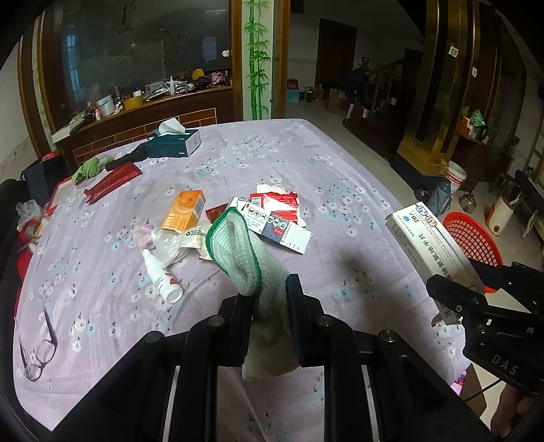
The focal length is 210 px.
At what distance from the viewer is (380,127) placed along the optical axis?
7.930 feet

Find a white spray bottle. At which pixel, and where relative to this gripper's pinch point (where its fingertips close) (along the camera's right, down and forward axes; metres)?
(161, 277), offset (-0.142, 0.032, 0.109)

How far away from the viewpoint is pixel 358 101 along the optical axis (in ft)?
8.786

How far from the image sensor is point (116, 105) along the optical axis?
2.637 feet

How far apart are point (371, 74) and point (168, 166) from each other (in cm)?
310.9

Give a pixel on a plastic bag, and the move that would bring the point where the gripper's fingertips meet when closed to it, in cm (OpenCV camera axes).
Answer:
(176, 241), offset (-12.7, -1.4, 13.2)

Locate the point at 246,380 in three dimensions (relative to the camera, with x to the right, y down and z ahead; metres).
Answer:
(-0.026, 0.167, 0.180)

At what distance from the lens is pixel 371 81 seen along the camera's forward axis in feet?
7.347

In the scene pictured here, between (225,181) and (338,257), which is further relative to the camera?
(225,181)

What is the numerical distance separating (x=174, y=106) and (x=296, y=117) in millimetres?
2609

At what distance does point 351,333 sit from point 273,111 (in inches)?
53.30

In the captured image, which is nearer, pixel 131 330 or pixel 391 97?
pixel 131 330

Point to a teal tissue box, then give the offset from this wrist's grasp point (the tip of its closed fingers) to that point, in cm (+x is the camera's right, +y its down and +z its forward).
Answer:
(174,143), offset (-25.6, -25.7, 35.5)

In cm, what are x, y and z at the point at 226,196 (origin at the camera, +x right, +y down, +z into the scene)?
(-8.6, -5.9, 39.8)

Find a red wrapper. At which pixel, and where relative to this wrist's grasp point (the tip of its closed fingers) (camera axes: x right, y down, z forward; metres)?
(275, 202), offset (0.008, -0.075, 0.227)

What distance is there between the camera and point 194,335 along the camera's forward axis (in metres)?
0.068

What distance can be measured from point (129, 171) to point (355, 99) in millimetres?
3351

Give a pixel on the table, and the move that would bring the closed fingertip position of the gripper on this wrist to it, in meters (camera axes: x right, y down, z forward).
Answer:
(306, 163), offset (0.086, -0.189, 0.363)

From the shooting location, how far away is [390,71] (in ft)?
6.918

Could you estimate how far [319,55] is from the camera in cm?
337.5

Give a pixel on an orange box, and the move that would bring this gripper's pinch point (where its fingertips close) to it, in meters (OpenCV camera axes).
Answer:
[183,213], offset (-0.147, -0.057, 0.201)

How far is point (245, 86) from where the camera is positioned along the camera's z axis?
1.046 metres

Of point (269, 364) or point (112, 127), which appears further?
point (112, 127)
